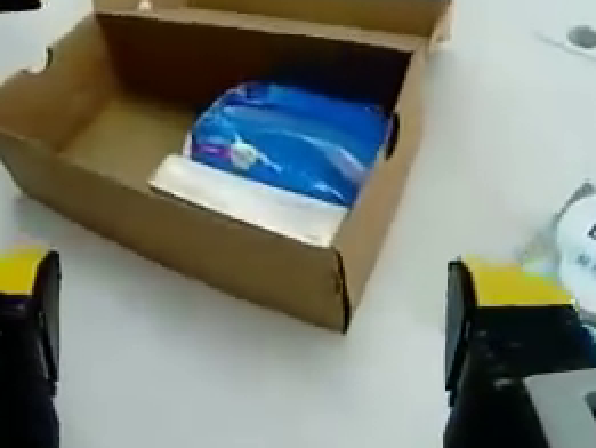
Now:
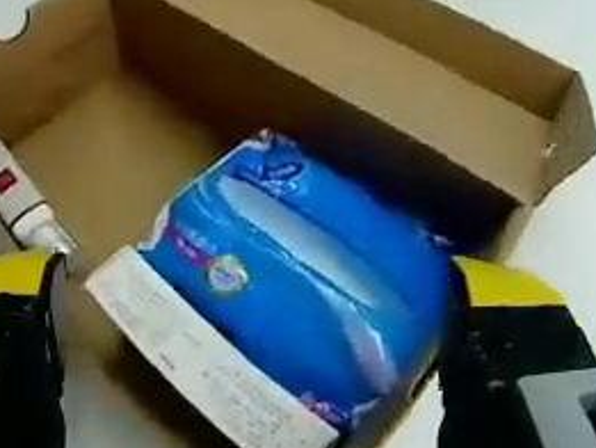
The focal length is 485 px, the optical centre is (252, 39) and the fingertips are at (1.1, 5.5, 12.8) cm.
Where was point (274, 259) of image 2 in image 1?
[269, 133]
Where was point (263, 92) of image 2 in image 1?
[228, 66]
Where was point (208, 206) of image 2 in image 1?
[217, 122]
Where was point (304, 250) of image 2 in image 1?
[287, 124]
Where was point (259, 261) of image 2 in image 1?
[259, 137]
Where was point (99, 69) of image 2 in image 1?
[107, 94]
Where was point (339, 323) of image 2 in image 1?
[322, 153]
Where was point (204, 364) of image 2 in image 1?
[244, 196]
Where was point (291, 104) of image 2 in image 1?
[249, 64]
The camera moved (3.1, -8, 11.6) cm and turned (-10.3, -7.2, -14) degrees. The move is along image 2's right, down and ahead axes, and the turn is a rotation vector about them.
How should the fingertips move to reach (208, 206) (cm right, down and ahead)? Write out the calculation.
Same point in image 1: (217, 122)
Lens distortion: small
With the camera's turn undone = (217, 122) rotated by (10.3, 7.2, 14) degrees = (269, 31)
Disparity in y = 31 − 206 = -175 px
Pixels from centre = 31 − 39 = -8 px
Depth = (focal length × move down − pixels from centre × move ahead) ÷ disparity = (485 × (-8) − (-8) × 11.6) ÷ (-175) = (-3880 − (-92.8)) ÷ (-175) = -3787.2 ÷ (-175) = 21.6 cm
Right of the camera ≈ -2.1 cm
Down from the camera ≈ 7.8 cm
Offset = (right, down, depth) − fingertips = (-2.1, 7.8, 21.6) − (1.1, 5.5, 12.8) = (-3.2, 2.3, 8.8) cm
Between the fingers? no
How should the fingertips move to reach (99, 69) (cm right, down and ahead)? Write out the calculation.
Same point in image 1: (107, 94)
Lens distortion: small
With the camera's turn undone = (107, 94) rotated by (10.3, 7.2, 14) degrees = (173, -21)
Disparity in y = -21 − 69 = -90 px
Pixels from centre = -21 − 39 = -60 px
Depth = (focal length × move down − pixels from centre × move ahead) ÷ disparity = (485 × (-8) − (-60) × 11.6) ÷ (-90) = (-3880 − (-696)) ÷ (-90) = -3184 ÷ (-90) = 35.4 cm
Right of the camera ≈ -11.6 cm
Down from the camera ≈ 2.3 cm
Offset = (right, down, depth) − fingertips = (-11.6, 2.3, 35.4) − (1.1, 5.5, 12.8) = (-12.7, -3.2, 22.6) cm
Between the fingers? no
